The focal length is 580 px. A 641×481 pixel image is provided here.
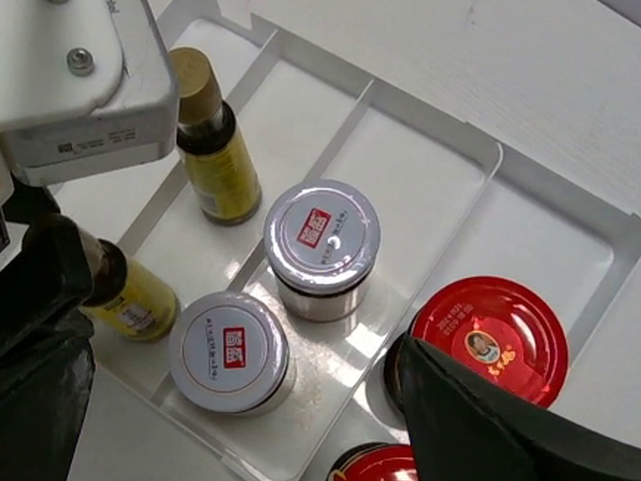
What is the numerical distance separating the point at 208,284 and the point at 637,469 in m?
0.345

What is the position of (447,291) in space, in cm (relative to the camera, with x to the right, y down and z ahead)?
(5.5, 2.3, 25.8)

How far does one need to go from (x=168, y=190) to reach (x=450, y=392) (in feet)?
1.074

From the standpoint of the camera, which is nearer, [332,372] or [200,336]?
[200,336]

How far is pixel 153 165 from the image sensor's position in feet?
1.394

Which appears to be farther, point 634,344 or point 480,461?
point 634,344

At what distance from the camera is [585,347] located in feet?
1.260

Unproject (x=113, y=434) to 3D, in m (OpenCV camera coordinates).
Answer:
(-0.138, 0.130, 0.365)

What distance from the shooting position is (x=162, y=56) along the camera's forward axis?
13.2cm

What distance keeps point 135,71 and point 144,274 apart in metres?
0.221

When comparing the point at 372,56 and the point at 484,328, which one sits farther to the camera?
the point at 372,56

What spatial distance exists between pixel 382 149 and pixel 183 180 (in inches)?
5.73

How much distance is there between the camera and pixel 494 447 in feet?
0.298

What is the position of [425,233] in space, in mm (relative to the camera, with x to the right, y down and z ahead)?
(71, -4, 405)

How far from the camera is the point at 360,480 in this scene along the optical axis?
231 millimetres

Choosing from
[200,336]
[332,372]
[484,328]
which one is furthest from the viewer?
[332,372]

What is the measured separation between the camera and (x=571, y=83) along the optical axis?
0.445 meters

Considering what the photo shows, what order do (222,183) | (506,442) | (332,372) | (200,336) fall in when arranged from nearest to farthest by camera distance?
1. (506,442)
2. (200,336)
3. (222,183)
4. (332,372)

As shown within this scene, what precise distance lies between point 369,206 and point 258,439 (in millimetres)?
168

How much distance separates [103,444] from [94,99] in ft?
1.003

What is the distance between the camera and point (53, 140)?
13.0 centimetres

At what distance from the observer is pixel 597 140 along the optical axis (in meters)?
0.431

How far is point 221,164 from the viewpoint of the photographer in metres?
0.326
